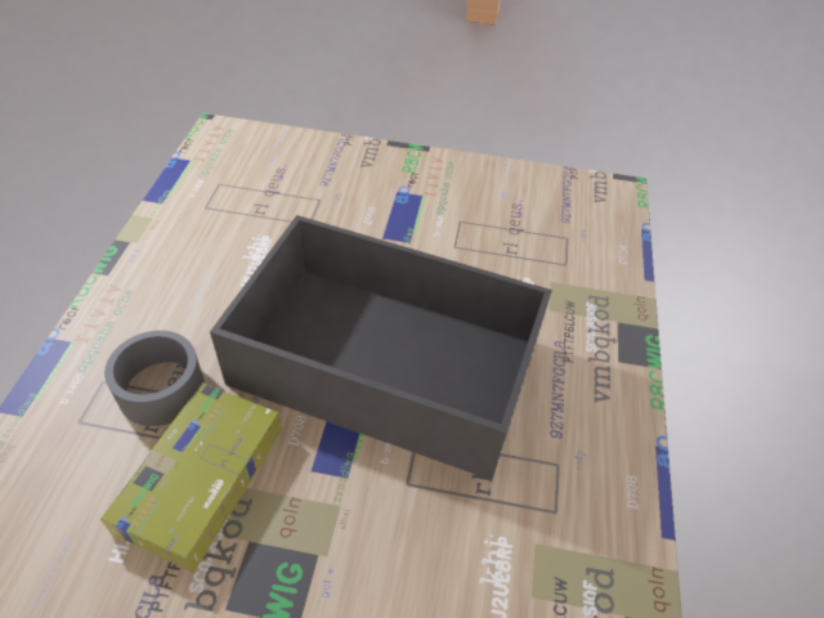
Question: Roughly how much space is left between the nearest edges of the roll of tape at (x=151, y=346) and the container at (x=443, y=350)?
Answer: 2.2 cm

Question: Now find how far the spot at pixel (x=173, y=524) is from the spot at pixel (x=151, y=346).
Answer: 21.7 cm

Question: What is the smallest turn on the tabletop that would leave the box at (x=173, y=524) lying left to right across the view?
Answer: 68 degrees

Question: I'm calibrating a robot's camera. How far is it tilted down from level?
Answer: 49 degrees

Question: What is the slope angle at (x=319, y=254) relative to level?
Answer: 90 degrees

